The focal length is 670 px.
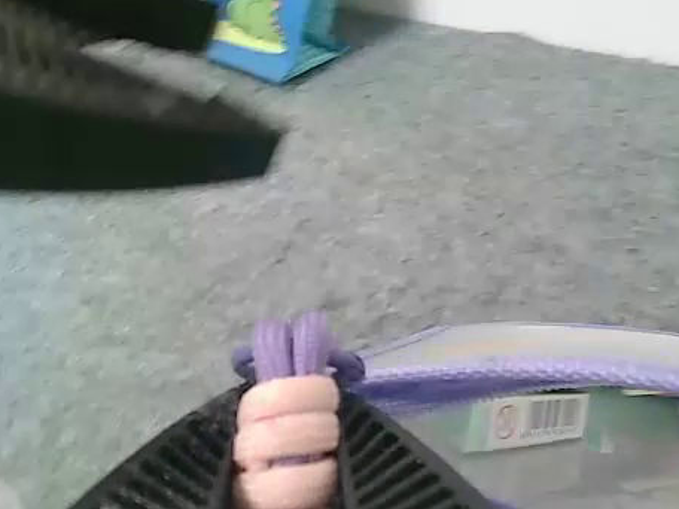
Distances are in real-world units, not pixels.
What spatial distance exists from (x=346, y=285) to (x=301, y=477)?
27.9 centimetres

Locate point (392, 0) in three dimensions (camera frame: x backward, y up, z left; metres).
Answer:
(-0.625, 0.235, -0.049)

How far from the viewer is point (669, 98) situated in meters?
0.46

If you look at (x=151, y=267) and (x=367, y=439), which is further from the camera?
(x=151, y=267)

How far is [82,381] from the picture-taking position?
0.36 metres

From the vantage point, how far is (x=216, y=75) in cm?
61.1

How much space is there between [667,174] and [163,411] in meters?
0.32

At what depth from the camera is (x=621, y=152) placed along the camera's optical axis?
423mm

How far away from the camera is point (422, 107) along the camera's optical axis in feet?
1.66

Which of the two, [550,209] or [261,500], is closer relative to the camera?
[261,500]

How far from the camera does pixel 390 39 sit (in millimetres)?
599

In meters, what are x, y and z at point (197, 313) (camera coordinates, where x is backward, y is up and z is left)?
(-0.387, -0.034, 0.082)

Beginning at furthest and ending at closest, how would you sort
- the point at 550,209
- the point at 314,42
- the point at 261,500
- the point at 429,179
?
1. the point at 314,42
2. the point at 429,179
3. the point at 550,209
4. the point at 261,500

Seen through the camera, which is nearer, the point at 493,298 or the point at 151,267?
the point at 493,298

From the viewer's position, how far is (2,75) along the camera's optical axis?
4.09 inches

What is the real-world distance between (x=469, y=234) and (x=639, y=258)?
3.60 inches

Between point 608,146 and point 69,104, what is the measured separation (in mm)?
390

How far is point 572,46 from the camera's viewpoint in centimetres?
53.1

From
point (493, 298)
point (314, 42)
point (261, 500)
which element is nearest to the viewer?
point (261, 500)

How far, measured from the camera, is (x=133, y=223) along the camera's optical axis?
1.524 feet

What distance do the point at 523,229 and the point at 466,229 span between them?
0.03 meters

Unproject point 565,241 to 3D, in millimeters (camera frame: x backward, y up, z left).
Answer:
(-374, 7, -126)

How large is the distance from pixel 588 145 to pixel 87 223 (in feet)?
1.13
